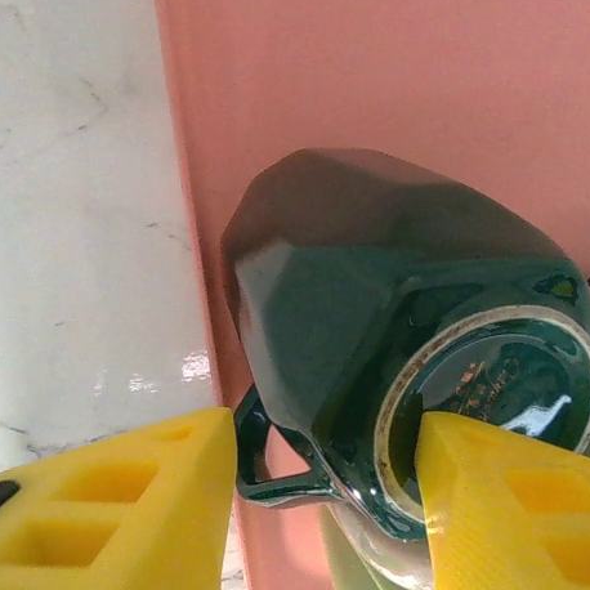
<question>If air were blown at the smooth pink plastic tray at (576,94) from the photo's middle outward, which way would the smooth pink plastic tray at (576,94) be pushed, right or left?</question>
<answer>right</answer>
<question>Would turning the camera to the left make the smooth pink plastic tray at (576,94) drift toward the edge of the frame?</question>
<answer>yes</answer>
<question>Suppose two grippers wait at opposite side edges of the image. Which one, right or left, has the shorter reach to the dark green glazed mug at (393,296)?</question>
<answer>right</answer>
